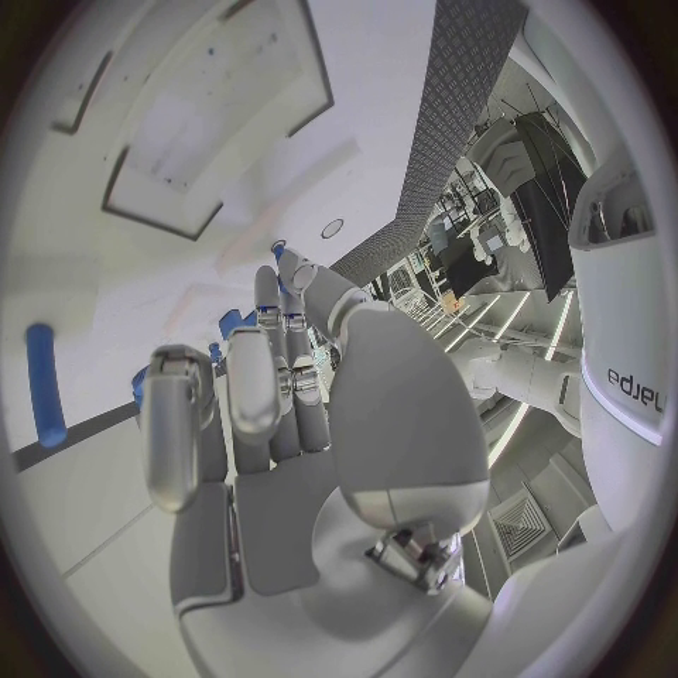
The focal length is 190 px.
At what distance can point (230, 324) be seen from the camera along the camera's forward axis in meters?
0.17

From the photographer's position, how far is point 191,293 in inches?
4.36

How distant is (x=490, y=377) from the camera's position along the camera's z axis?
0.36 meters

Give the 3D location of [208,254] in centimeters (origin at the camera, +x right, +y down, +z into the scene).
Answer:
(-7.4, -4.0, 9.5)

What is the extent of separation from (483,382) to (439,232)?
1.74 meters

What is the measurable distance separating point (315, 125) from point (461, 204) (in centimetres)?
287.2

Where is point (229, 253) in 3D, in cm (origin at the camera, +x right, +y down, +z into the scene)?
(-6.6, -4.3, 10.6)

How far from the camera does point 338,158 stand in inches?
3.59

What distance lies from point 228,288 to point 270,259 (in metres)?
0.04

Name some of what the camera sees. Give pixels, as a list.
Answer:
- blue peg (45, 386)

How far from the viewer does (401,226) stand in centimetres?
28.5

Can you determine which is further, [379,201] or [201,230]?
[379,201]

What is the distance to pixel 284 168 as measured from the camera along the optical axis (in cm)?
7.7

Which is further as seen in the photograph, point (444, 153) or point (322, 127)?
point (444, 153)

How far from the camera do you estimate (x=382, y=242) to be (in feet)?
1.01

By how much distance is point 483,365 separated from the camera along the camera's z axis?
35.7 centimetres

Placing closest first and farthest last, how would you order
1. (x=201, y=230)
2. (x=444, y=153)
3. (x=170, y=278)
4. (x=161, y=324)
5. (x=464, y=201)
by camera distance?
(x=201, y=230) → (x=170, y=278) → (x=161, y=324) → (x=444, y=153) → (x=464, y=201)

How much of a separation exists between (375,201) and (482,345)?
0.40m
